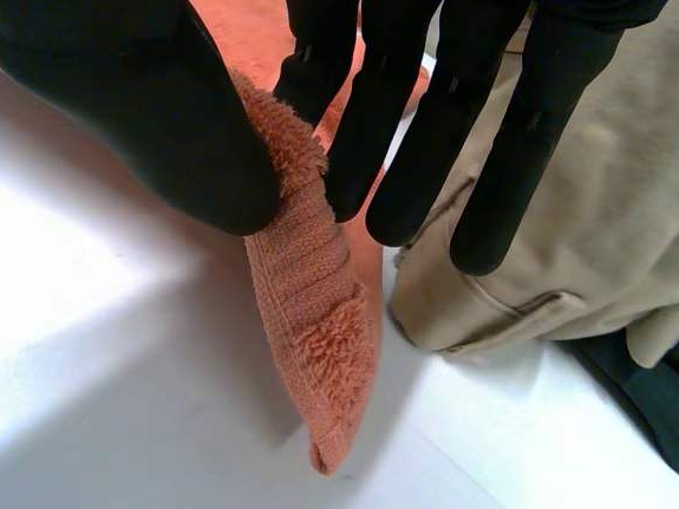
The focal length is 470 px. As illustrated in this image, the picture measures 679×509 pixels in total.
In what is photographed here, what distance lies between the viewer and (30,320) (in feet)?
0.403

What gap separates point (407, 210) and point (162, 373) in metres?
0.082

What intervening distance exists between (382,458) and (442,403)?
3.5cm

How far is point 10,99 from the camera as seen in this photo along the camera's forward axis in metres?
0.161

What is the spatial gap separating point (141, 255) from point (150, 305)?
0.018 metres

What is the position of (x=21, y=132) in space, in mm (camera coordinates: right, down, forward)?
(-108, -41, 155)

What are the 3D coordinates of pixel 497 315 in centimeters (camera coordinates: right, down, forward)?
(5.4, 2.1, 16.0)

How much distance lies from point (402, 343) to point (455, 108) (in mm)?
90

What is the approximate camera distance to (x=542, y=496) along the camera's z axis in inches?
6.35

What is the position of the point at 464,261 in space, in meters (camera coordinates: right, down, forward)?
(0.031, 0.002, 0.117)

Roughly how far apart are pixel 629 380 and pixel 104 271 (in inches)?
8.73

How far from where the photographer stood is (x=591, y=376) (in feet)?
0.715

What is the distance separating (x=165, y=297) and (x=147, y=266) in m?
0.013

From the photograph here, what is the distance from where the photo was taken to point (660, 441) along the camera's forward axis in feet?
0.658

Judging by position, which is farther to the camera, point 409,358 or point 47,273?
point 409,358

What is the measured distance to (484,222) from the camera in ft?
0.379

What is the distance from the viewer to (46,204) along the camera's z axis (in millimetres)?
143

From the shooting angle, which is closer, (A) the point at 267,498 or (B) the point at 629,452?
(A) the point at 267,498

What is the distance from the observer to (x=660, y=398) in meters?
0.207

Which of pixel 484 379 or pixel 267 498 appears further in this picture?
pixel 484 379

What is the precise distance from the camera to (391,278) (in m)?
0.197
